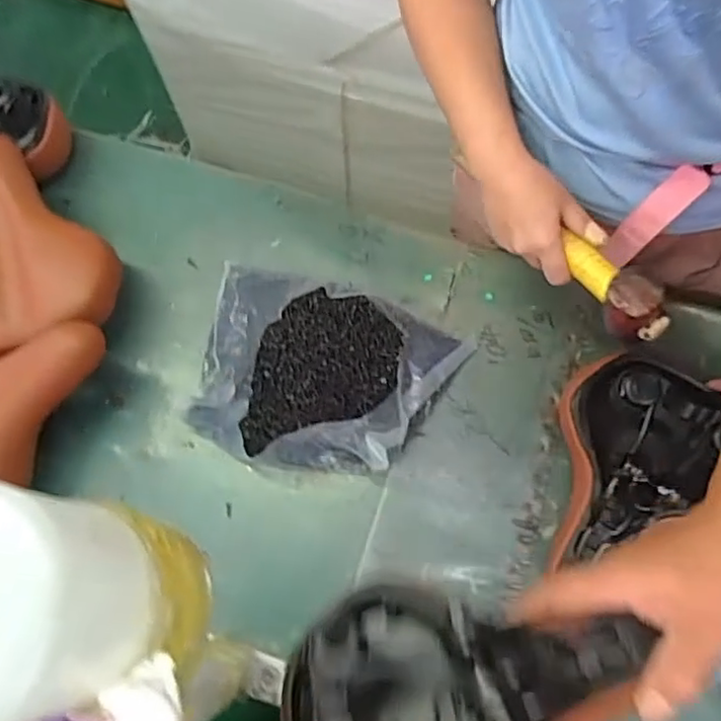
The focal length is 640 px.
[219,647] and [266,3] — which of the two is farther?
[266,3]

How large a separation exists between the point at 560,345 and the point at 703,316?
0.17 metres

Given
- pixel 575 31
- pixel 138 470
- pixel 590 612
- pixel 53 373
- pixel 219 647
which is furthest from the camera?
pixel 138 470

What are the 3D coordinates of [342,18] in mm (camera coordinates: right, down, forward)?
(-27, -528, 996)

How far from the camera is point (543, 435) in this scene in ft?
2.24

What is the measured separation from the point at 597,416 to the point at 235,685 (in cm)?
43.3

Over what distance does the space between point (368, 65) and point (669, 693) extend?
0.97 metres

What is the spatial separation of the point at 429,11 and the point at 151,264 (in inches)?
16.16

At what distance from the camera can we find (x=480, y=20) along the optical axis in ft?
1.93

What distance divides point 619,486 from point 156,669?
17.46 inches

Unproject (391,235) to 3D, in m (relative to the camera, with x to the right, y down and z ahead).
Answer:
(0.037, -0.148, 0.764)

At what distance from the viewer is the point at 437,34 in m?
0.59

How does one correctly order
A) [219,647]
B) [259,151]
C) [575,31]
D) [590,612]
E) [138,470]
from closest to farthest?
[590,612]
[575,31]
[219,647]
[138,470]
[259,151]

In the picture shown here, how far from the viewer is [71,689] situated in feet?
0.89

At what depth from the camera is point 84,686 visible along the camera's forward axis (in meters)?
0.28

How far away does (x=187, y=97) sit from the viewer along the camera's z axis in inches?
52.94

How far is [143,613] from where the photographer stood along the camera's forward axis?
304 mm

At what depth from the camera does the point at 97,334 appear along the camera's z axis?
644 millimetres

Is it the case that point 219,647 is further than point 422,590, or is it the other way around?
point 422,590

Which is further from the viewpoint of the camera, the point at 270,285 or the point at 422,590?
the point at 270,285

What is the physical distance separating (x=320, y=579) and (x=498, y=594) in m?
0.19

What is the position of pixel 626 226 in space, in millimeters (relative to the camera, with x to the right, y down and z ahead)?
(256, -129, 621)

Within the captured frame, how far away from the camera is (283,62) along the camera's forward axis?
1120 millimetres
